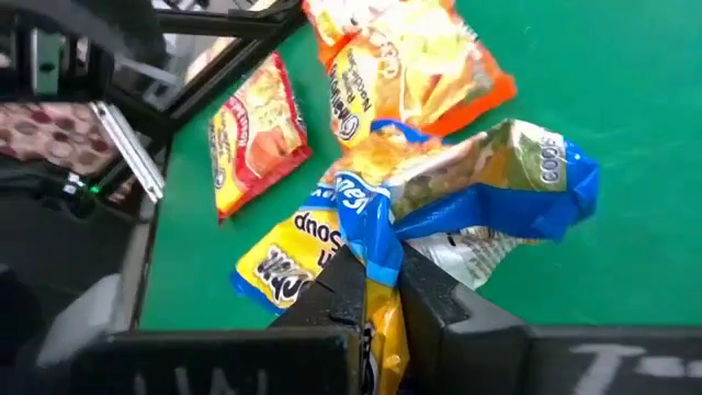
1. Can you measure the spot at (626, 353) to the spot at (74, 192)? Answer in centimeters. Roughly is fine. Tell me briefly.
Taking depth into account, the spot at (626, 353) and the spot at (74, 192) are 68cm apart.
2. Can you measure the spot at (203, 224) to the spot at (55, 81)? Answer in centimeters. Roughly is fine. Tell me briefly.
Taking depth into account, the spot at (203, 224) and the spot at (55, 81) are 19cm apart.
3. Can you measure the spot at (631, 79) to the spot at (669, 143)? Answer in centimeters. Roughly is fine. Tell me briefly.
Taking depth into account, the spot at (631, 79) and the spot at (669, 143) are 4cm apart.
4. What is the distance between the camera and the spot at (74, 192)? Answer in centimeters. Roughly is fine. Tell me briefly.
The distance from the camera to the spot at (74, 192) is 54cm.
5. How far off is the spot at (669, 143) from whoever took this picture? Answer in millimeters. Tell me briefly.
Relative to the camera, the spot at (669, 143) sits at a depth of 159mm.
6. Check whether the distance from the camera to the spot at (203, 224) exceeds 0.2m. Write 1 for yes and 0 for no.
1
